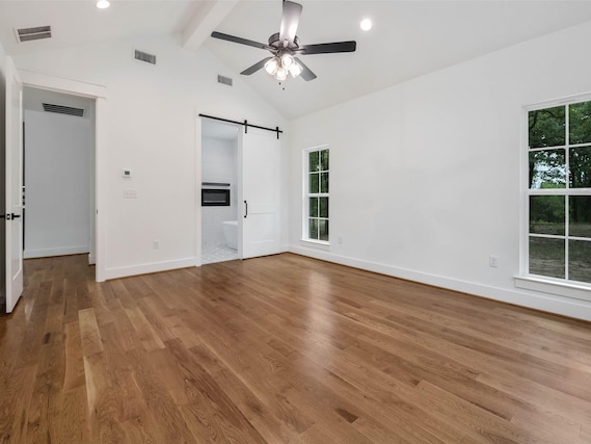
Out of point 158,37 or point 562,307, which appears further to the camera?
point 158,37

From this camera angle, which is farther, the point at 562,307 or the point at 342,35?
the point at 342,35

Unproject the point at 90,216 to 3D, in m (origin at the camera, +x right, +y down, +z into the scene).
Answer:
(-3.59, -0.09, 4.92)

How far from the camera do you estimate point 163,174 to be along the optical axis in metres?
4.31

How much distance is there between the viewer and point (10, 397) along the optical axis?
1520 mm

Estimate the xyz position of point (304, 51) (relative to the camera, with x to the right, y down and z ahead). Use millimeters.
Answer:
(87, -1656, 2770)

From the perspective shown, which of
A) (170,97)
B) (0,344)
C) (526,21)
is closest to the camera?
(0,344)

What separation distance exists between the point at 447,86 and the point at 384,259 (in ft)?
7.86

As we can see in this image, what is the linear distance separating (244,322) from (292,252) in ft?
11.1

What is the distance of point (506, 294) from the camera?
311cm

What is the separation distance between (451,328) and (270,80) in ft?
14.9

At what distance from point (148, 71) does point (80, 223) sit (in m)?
3.54

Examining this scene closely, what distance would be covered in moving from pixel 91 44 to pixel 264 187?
3245 millimetres

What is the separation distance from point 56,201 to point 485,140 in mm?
7235

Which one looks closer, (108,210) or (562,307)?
(562,307)

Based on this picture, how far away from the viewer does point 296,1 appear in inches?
134

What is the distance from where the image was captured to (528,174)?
9.90ft

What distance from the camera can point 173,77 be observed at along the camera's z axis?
4.38 m

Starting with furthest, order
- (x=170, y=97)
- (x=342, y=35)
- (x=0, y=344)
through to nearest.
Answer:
1. (x=170, y=97)
2. (x=342, y=35)
3. (x=0, y=344)

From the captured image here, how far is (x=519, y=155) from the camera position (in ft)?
9.86

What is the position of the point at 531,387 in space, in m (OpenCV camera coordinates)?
(1.38, 0.97, 1.70)

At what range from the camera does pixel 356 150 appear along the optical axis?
461 centimetres

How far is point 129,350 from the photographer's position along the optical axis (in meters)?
2.05
